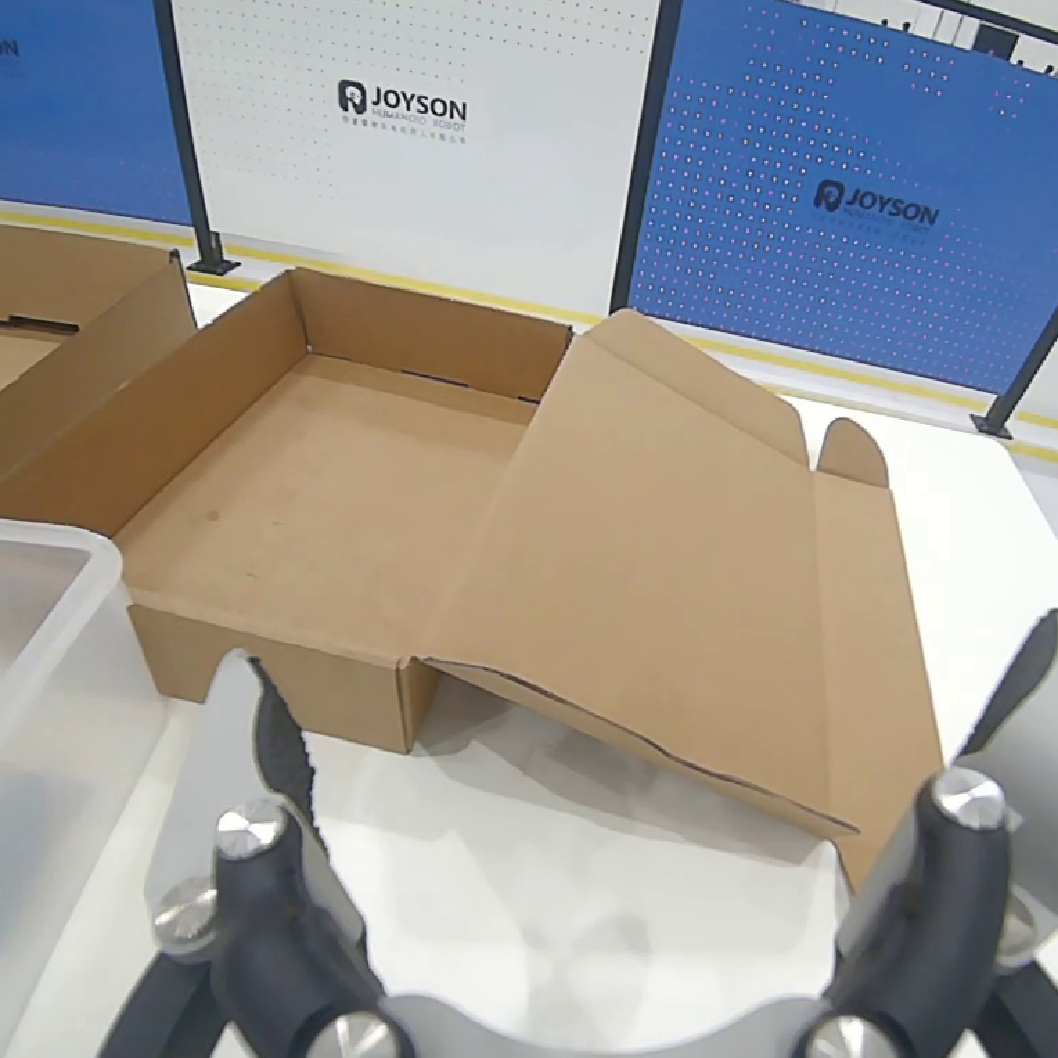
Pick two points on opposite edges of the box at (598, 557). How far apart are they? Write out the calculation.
Physical size: about 48.2 cm
Endpoints: (87, 416), (918, 646)
Size in the image = sqrt((918 - 87)^2 + (646 - 416)^2) = 862 px
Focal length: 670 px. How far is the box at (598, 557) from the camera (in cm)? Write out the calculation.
Depth = focal length * physical size / size in the image = 670 * 48.2 / 862 = 37.5 cm
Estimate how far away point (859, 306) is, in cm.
228.0
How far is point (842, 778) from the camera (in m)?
0.33
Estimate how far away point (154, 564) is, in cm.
35.1
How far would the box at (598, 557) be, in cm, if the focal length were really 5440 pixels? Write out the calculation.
Depth = focal length * physical size / size in the image = 5440 * 48.2 / 862 = 304.2 cm
